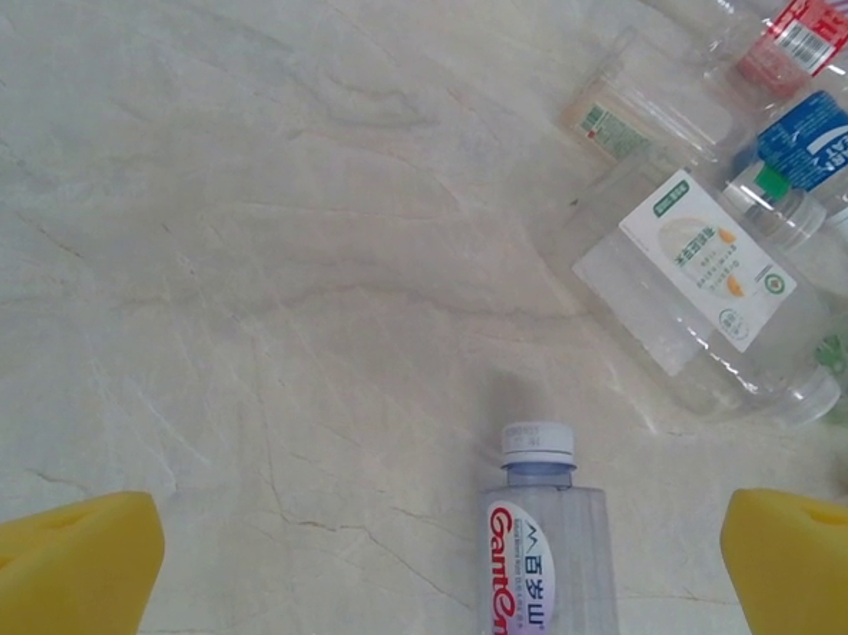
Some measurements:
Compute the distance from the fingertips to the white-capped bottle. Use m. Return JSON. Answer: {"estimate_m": 0.139}
